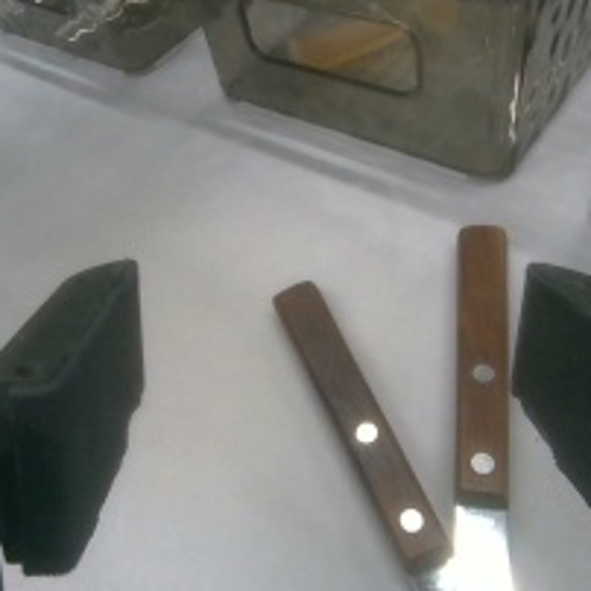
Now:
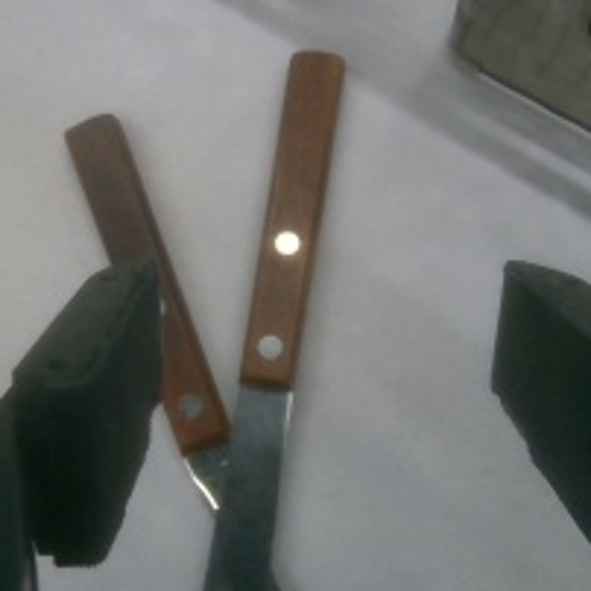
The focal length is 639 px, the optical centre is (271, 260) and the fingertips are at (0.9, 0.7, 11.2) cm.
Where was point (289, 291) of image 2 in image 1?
[492, 415]
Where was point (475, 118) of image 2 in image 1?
out of view
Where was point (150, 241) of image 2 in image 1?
[355, 379]
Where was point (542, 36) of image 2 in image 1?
out of view
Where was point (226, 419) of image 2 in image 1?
[446, 534]
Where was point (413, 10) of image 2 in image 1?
[556, 194]
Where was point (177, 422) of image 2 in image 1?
[398, 538]
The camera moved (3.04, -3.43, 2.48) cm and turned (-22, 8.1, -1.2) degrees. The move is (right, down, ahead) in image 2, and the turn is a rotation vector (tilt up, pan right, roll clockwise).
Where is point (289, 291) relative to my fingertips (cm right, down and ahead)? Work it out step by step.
In image 1: (492, 415)
Lens distortion: small
Corrected for the turn = (492, 415) rotated by (22, -8.1, 1.2) degrees = (390, 168)
Disparity in y = 168 - 291 = -123 px
Pixels from centre = 168 - 260 = -92 px
Depth = (focal length · move down - pixels from centre · move ahead) / disparity = (639 · (-3.43) - (-92) · 2.48) / (-123) = (-2191.77 - (-228.16)) / (-123) = -1963.61 / (-123) = 16.0 cm
Right of the camera = (x - centre x) · depth / focal length = (289 - 271) · 16.0 / 639 = 0.5 cm
Down from the camera = (y - centre y) · depth / focal length = (291 - 260) · 16.0 / 639 = 0.8 cm
Offset = (right, down, depth) - fingertips = (0.5, 0.8, 16.0) - (0.9, 0.7, 11.2) = (-0.4, 0.1, 4.8) cm
Would closing now pinch that exact spot? no
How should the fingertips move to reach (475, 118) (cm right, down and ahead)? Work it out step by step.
In image 1: out of view, so can't triangulate
Estimated depth ≈ 18.4 cm
Right of the camera = (x - centre x) · depth / focal length = (475 - 271) · 18.4 / 639 = 5.9 cm
Down from the camera = (y - centre y) · depth / focal length = (118 - 260) · 18.4 / 639 = -4.1 cm
Offset = (right, down, depth) - fingertips = (5.9, -4.1, 18.4) - (0.9, 0.7, 11.2) = (5.0, -4.8, 7.2) cm
Would closing now pinch that exact spot? no
